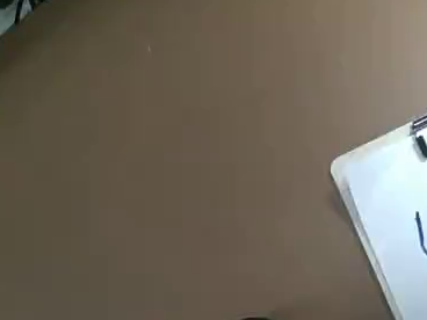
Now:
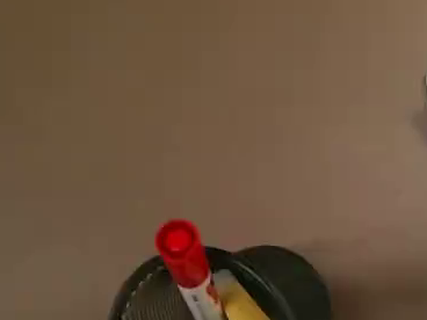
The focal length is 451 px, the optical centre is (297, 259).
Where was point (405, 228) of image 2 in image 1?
[343, 283]
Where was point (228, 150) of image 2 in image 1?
[201, 254]
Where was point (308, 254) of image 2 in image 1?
[277, 319]
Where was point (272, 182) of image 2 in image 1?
[238, 271]
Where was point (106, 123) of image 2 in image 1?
[107, 254]
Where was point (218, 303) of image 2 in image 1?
out of view
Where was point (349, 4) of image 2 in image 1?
[263, 132]
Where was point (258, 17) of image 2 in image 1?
[201, 155]
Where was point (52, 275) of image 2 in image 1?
out of view
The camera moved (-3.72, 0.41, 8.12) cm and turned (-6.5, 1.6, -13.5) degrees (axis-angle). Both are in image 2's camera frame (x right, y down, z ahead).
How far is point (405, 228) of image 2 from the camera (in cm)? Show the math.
In image 1: (343, 283)
Lens distortion: small
Corrected for the turn = (343, 283) rotated by (6.5, -1.6, 13.5) degrees = (330, 241)
Parallax in x = 330 − 405 = -75 px
Pixels from centre = 330 − 297 = 33 px
Depth = (focal length × move right − pixels from centre × move ahead) ÷ parallax = (451 × (-3.72) − 33 × 8.12) ÷ (-75) = (-1677.72 − 267.96) ÷ (-75) = -1945.68 ÷ (-75) = 25.9 cm
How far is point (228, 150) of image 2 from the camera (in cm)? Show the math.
In image 1: (201, 254)
Lens distortion: small
Corrected for the turn = (201, 254) rotated by (6.5, -1.6, 13.5) degrees = (197, 179)
Parallax in x = 197 − 228 = -31 px
Pixels from centre = 197 − 297 = -100 px
Depth = (focal length × move right − pixels from centre × move ahead) ÷ parallax = (451 × (-3.72) − (-100) × 8.12) ÷ (-31) = (-1677.72 − (-812)) ÷ (-31) = -865.72 ÷ (-31) = 27.9 cm
